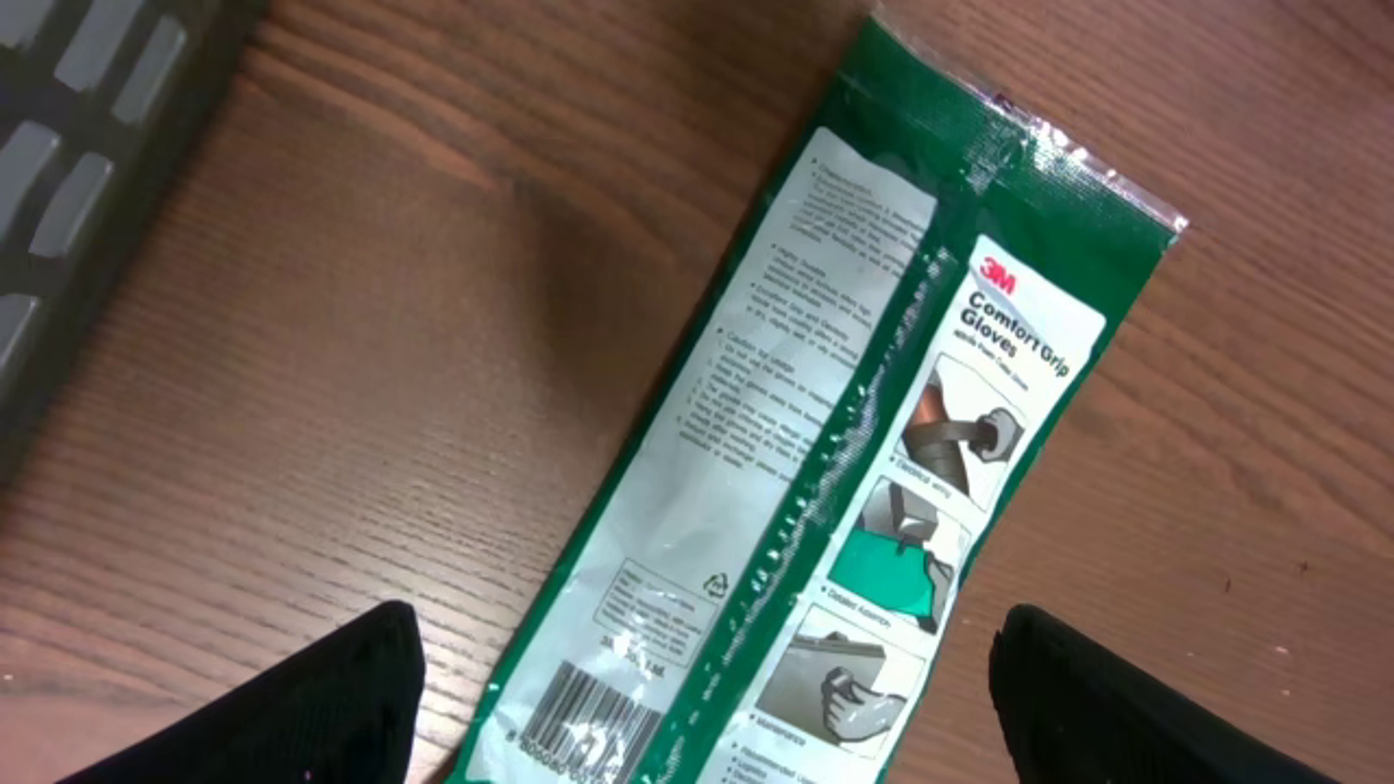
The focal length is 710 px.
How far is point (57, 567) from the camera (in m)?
0.206
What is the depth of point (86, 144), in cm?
15.4
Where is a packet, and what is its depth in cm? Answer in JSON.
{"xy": [946, 253], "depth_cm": 24.3}
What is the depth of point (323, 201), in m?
0.220
